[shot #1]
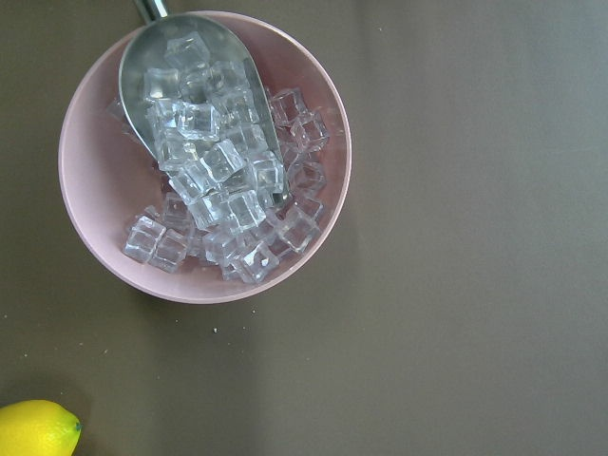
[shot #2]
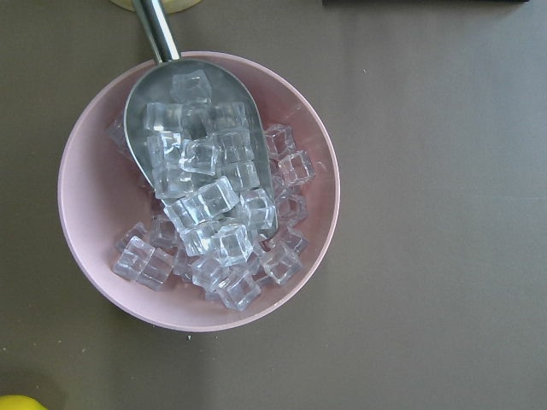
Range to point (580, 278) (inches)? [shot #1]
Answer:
About 14.7 in
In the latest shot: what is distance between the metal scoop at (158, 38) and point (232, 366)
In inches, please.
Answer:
About 11.2 in
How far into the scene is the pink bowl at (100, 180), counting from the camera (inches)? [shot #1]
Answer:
About 12.9 in
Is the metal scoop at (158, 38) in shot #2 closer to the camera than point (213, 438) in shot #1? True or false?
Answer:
True
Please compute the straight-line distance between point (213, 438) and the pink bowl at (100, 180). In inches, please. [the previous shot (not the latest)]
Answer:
About 9.2 in
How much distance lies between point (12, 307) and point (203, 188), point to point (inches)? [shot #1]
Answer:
About 9.1 in
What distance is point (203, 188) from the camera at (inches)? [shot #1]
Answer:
About 12.0 in
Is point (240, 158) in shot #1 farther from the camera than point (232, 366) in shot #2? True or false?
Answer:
False
